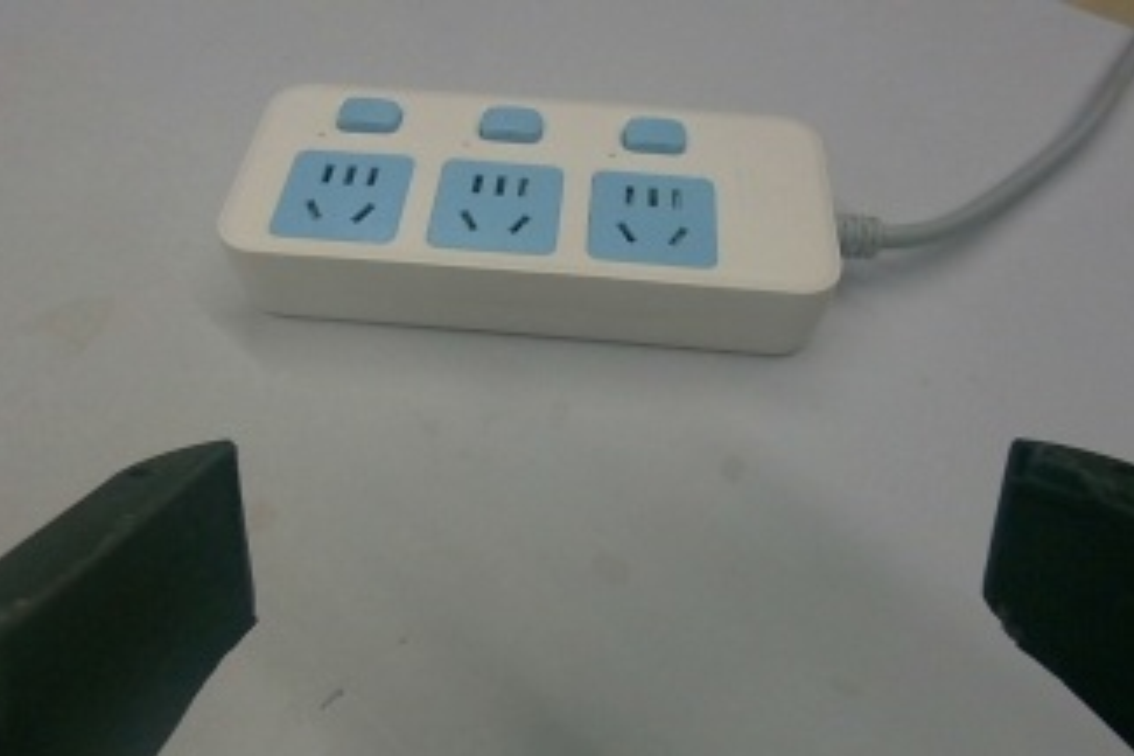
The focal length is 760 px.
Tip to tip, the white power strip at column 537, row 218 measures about 161 mm.
